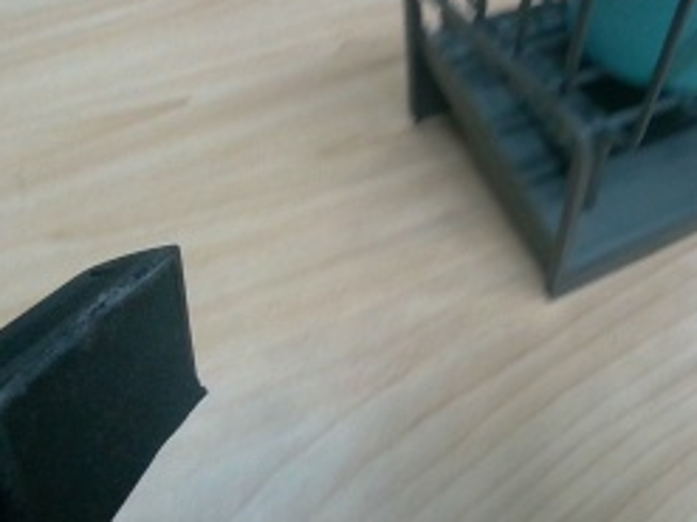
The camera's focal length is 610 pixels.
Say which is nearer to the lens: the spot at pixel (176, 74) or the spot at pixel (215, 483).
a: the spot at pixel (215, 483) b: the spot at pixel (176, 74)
a
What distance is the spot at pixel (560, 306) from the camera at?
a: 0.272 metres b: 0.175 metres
b
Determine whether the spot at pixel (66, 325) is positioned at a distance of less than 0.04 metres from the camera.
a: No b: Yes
a
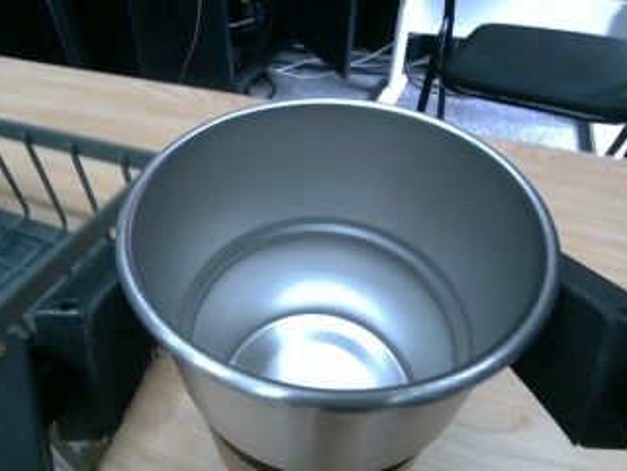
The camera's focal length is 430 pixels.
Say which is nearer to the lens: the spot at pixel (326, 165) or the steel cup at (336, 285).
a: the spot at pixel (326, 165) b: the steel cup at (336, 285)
a
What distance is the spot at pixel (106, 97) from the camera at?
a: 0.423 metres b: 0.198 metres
a
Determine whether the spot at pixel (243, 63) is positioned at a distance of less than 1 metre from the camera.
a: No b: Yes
a
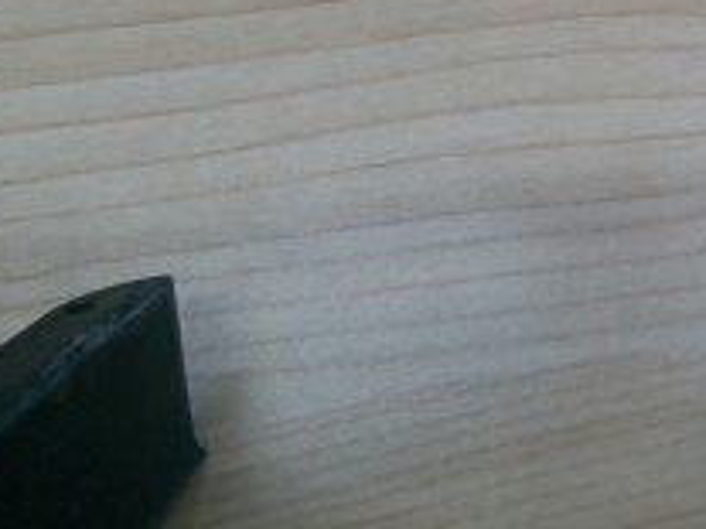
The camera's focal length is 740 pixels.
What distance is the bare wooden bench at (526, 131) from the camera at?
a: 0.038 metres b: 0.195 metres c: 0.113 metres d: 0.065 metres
c
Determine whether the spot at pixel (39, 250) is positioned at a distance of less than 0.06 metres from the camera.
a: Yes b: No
b
